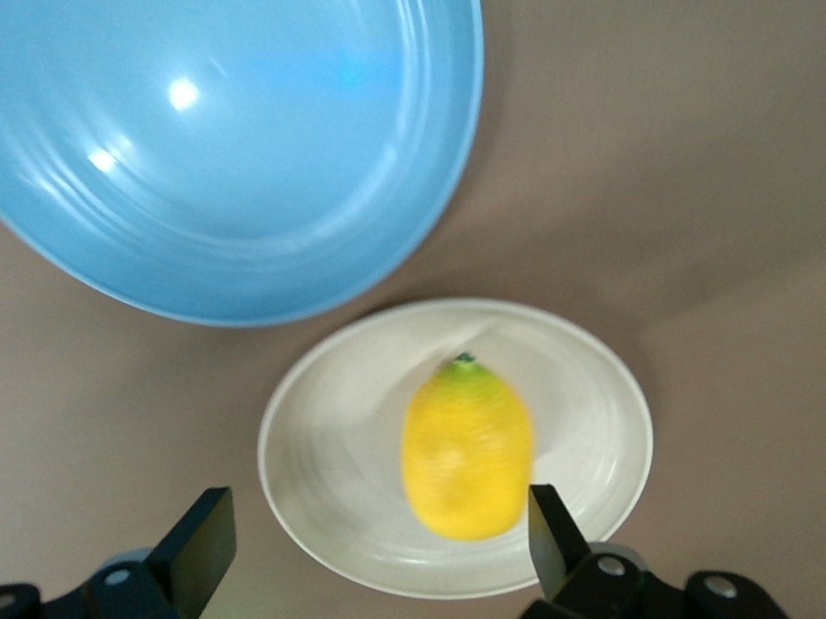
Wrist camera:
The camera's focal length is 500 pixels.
In the real world, the longest dimension of the lemon is about 8.4 cm.
Measured across, the lemon comes to 5.9 cm.
The camera sees the lemon at a depth of 21.4 cm.
